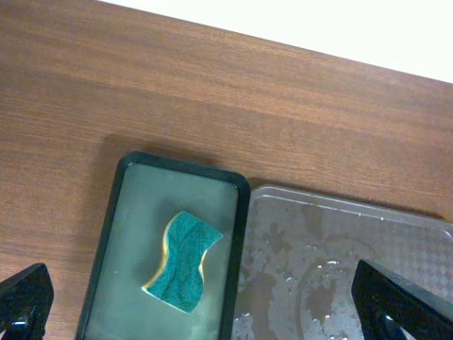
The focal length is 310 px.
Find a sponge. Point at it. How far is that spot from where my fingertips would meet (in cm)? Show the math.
Where the fingertips would meet: at (201, 279), depth ~ 9.5 cm
Sponge: at (176, 284), depth ~ 39.0 cm
Forward = object depth - fingertip depth = 39.0 - 9.5 = 29.5 cm
Right of the fingertips ~ -3.5 cm
Down from the fingertips ~ 11.2 cm
Distance = sqrt(forward**2 + right**2 + down**2) = sqrt(29.5**2 + (-3.5)**2 + 11.2**2) = 31.7 cm
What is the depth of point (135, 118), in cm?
47.2
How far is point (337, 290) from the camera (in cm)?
46.3
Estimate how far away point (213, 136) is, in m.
0.491
